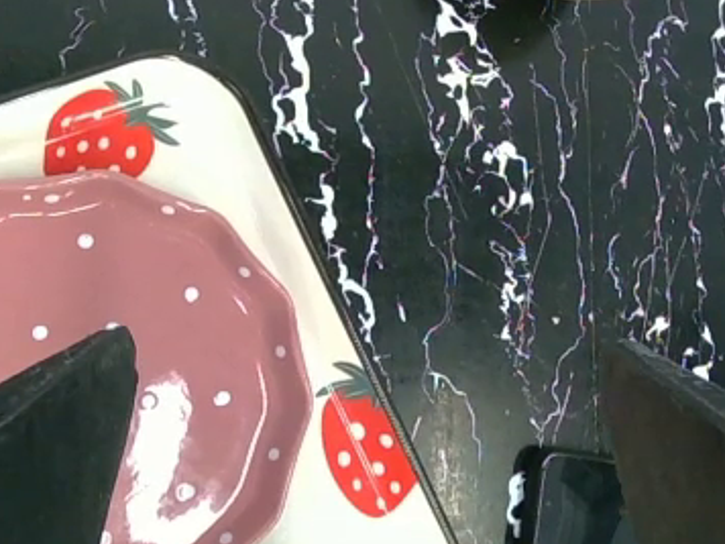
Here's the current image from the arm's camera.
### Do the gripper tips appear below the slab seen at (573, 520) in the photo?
no

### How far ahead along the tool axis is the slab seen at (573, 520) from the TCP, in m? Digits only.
0.09

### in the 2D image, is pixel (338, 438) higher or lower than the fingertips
lower

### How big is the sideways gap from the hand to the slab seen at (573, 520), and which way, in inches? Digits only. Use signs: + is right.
+4

